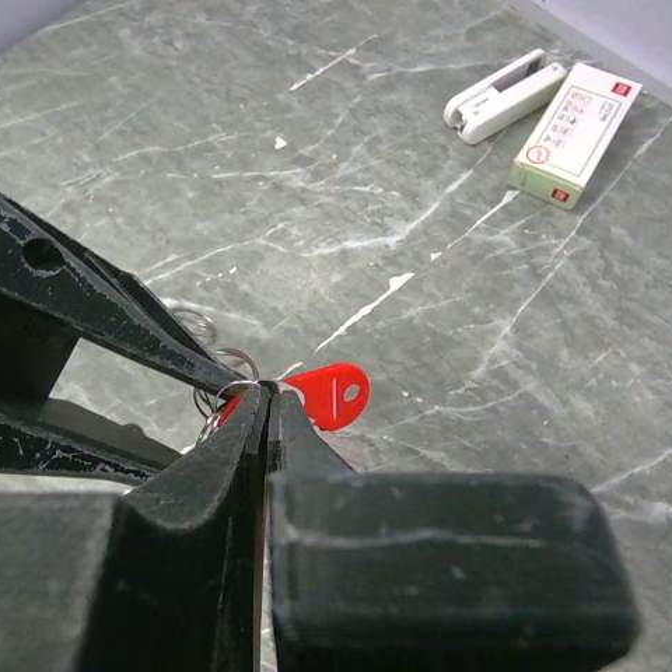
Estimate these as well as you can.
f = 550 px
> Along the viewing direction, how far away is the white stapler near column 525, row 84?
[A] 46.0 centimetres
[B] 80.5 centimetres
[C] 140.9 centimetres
A
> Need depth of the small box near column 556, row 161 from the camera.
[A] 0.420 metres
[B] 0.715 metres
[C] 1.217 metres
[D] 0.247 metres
A
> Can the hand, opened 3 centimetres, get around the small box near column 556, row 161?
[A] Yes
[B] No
B
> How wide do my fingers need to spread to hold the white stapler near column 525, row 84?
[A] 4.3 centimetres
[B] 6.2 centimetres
A
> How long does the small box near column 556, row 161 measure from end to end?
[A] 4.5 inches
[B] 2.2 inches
A
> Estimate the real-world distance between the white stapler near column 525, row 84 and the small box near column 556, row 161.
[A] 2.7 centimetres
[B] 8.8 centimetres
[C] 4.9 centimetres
B
